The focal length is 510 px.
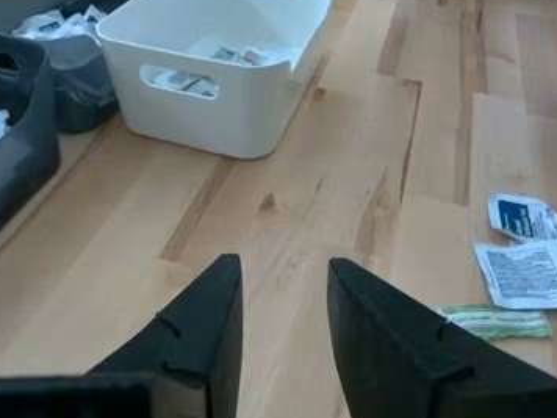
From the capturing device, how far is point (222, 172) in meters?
0.36

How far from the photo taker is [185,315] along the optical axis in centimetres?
7.6

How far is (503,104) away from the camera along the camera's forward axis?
44.0 centimetres

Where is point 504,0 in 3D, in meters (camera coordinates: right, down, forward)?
(0.257, -0.238, 0.586)

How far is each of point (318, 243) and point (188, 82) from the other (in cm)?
14.6

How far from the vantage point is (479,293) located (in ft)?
0.99

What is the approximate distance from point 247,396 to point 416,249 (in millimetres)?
139

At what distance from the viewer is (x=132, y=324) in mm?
274

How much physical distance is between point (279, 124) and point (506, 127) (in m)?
0.19

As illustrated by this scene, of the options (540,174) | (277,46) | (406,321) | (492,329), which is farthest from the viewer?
(277,46)

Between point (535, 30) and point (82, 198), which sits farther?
point (535, 30)

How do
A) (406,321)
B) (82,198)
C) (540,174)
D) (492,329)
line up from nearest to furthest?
(406,321)
(492,329)
(82,198)
(540,174)

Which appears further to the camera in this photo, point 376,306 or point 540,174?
point 540,174

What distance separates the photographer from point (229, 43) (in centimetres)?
48.2

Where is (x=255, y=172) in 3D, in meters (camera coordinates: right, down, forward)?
(-0.017, -0.026, 0.361)

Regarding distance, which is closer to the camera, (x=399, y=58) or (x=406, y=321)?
(x=406, y=321)

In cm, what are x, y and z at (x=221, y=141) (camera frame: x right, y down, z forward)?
(-4.1, -4.8, 35.8)

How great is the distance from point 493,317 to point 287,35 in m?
0.31

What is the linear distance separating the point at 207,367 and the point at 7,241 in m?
0.29

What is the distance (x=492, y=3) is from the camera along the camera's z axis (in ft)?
1.90

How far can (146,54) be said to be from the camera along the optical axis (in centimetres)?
32.0

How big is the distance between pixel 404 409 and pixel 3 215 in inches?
12.06

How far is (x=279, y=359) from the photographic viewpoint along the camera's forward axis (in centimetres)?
26.6
